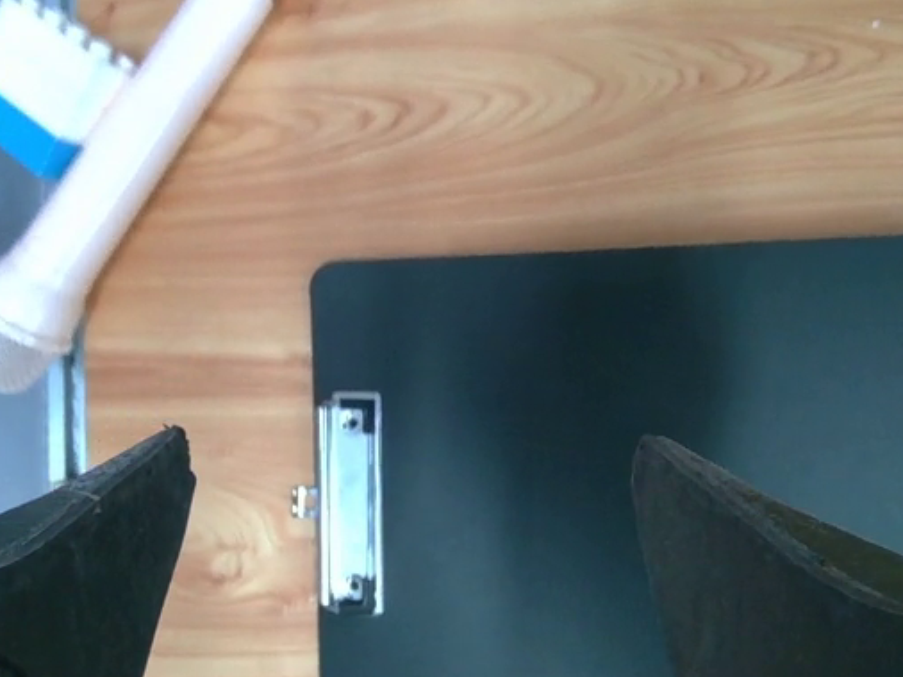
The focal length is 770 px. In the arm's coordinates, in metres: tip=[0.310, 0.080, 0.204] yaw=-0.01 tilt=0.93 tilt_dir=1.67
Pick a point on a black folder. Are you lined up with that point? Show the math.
Black folder: pixel (869, 368)
Going straight down, the gripper lands at: (471, 414)
Gap right in the image ~ 0.159 m
Gap up in the image ~ 0.022 m
Image right, in the arm's axes = (cos(yaw), sin(yaw)) = (cos(-0.01), sin(-0.01)) = (1.000, -0.010)
Image up, in the arm's axes = (-sin(yaw), cos(yaw)) = (0.010, 1.000)
Move = gap right * image right + gap up * image up = 0.159 * (1.000, -0.010) + 0.022 * (0.010, 1.000) = (0.159, 0.020) m
Goal = tip + move = (0.310, 0.080) + (0.159, 0.020) = (0.469, 0.100) m
Distance to move = sqrt(0.159**2 + 0.020**2) = 0.160 m
Lined up (within 0.02 m)? 0.160 >= 0.02, so no
